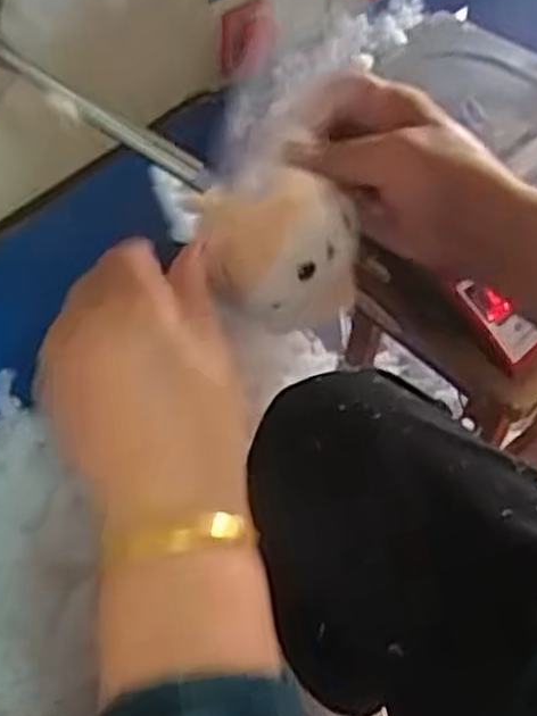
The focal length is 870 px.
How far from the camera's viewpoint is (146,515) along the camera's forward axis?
0.31m

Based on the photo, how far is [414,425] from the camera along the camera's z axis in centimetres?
56.1

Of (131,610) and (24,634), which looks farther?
(24,634)

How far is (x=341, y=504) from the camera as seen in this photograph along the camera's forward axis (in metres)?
0.56

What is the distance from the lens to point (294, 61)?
0.81m

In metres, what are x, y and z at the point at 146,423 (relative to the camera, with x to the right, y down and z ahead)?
(-0.043, 0.024, 0.307)

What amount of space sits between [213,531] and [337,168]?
0.19m

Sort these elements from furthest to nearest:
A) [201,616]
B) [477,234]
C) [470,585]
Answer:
[470,585], [477,234], [201,616]

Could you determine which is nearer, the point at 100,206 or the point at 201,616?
the point at 201,616

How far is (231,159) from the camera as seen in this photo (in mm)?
809

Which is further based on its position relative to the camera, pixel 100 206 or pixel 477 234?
pixel 100 206

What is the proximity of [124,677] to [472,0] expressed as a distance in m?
0.97

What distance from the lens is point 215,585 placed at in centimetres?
30.6

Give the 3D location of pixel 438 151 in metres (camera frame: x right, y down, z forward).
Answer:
(0.079, -0.095, 0.418)

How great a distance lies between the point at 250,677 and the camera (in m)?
0.29

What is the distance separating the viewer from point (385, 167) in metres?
0.42

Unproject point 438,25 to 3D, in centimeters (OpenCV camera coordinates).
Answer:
(17.3, -33.8, 92.3)

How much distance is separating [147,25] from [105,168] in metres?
0.11

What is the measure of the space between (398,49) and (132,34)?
309 millimetres

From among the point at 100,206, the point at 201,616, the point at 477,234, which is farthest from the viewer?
the point at 100,206

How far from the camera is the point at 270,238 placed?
0.39 metres

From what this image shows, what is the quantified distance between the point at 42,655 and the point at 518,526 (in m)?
0.44
